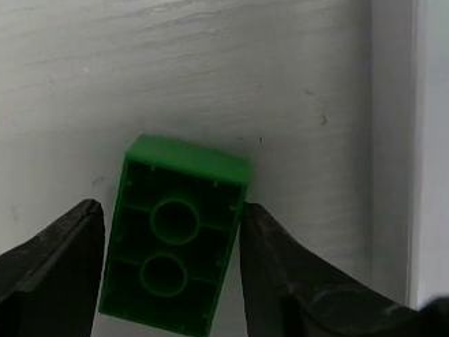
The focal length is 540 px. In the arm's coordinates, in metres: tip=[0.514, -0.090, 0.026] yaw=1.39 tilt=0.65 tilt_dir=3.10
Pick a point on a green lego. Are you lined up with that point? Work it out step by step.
Green lego: pixel (182, 190)
Where the gripper would land, going straight down: (169, 214)
Gap right in the image: about 0.005 m
Gap up in the image: about 0.010 m
Image right, in the arm's axes = (cos(yaw), sin(yaw)) = (cos(1.39), sin(1.39)) = (0.180, 0.984)
Image up, in the arm's axes = (-sin(yaw), cos(yaw)) = (-0.984, 0.180)
Move = gap right * image right + gap up * image up = 0.005 * (0.180, 0.984) + 0.010 * (-0.984, 0.180) = (-0.009, 0.007) m
Goal = tip + move = (0.514, -0.090) + (-0.009, 0.007) = (0.505, -0.083) m
Distance to move = sqrt((-0.009)^2 + 0.007^2) = 0.011 m
Lined up (within 0.02 m)? 0.011 < 0.02, so yes
